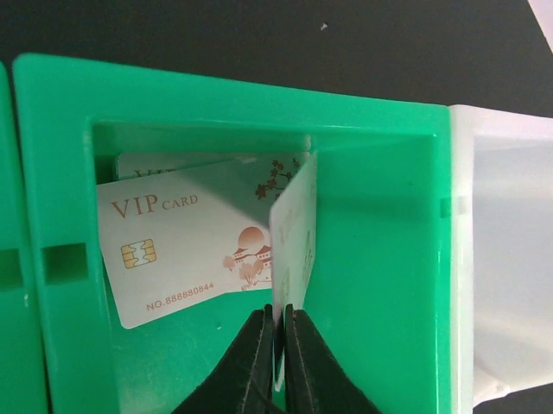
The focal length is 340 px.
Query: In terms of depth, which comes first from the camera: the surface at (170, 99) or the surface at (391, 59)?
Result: The surface at (170, 99)
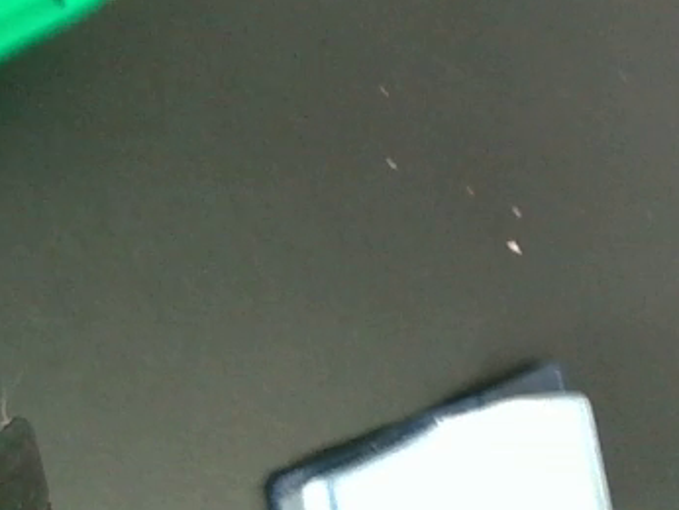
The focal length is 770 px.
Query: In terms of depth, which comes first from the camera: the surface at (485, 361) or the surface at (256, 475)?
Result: The surface at (256, 475)
